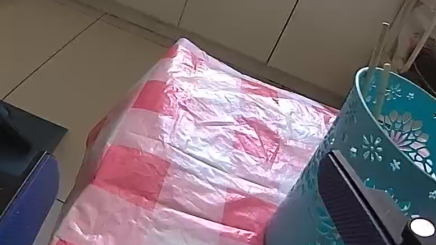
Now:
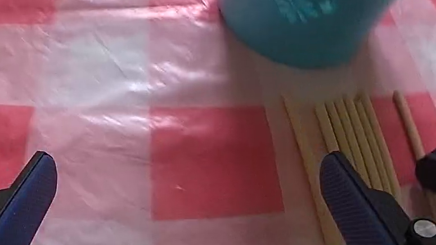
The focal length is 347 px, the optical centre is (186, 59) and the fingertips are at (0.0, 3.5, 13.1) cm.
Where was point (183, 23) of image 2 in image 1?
[240, 242]
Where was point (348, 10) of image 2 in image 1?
out of view
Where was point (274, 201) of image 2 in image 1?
out of view
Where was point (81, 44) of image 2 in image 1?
[171, 236]
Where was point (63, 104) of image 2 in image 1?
out of view
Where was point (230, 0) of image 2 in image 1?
[275, 238]
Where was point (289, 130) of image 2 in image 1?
out of view
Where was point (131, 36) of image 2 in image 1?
[205, 242]
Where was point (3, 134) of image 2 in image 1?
out of view
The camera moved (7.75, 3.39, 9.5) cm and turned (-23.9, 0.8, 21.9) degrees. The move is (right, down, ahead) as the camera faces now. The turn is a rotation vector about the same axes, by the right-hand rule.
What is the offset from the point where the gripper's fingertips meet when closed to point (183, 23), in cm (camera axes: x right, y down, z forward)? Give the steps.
Same point in image 1: (240, 242)
Lens distortion: too large to triangulate
Estimated depth ≈ 20.7 cm
Right of the camera = (x − centre x) × depth ÷ focal length = (183 − 186) × 20.7 ÷ 347 = -0.2 cm
Down from the camera = (y − centre y) × depth ÷ focal length = (23 − 59) × 20.7 ÷ 347 = -2.1 cm
From the fingertips = (right, down, depth) − fingertips = (-0.2, -2.1, 20.7) − (0.0, 3.5, 13.1) = (-0.2, -5.6, 7.6) cm
If I closed now, would that point be between the fingertips? no
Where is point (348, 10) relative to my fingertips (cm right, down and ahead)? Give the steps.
Same point in image 1: out of view, so can't triangulate
Estimated depth ≈ 15.0 cm
Right of the camera ≈ 7.6 cm
Down from the camera ≈ -2.3 cm
From the fingertips = (right, down, depth) − fingertips = (7.6, -2.3, 15.0) − (0.0, 3.5, 13.1) = (7.6, -5.8, 1.9) cm
If I closed now, would that point be between the fingertips? no
